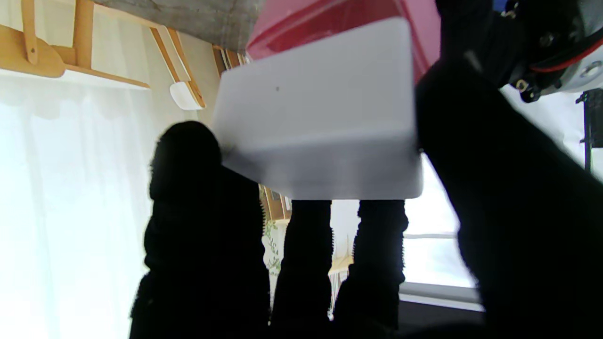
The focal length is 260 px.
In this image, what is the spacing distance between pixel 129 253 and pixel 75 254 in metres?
0.047

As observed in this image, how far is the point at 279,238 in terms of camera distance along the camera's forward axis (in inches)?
17.72

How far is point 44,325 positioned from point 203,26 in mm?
425

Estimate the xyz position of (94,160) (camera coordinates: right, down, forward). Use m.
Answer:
(-0.223, -0.012, 0.284)

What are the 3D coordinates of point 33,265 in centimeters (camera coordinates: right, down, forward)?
(-23.5, 8.5, 22.7)

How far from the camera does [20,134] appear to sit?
24.6 centimetres

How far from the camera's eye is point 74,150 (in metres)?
0.273

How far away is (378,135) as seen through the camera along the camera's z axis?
68mm

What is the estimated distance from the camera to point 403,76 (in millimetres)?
68

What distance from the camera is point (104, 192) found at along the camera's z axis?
281 millimetres

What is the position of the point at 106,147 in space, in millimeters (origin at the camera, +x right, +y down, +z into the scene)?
(-219, -28, 296)

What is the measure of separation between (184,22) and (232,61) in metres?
0.117

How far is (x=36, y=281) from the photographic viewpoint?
225mm

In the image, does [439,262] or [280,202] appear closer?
[280,202]

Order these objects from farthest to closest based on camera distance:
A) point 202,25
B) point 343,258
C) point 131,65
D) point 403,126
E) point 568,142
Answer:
point 568,142 > point 343,258 > point 202,25 > point 131,65 > point 403,126

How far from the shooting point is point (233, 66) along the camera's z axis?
0.501 metres

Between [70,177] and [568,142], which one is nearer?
[70,177]

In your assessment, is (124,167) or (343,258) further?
(343,258)

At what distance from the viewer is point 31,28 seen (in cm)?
27.8

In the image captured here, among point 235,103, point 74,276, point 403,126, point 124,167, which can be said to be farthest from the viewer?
point 124,167

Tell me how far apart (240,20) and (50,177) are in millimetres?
330

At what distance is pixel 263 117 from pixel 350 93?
30 mm

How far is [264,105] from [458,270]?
1.966 m
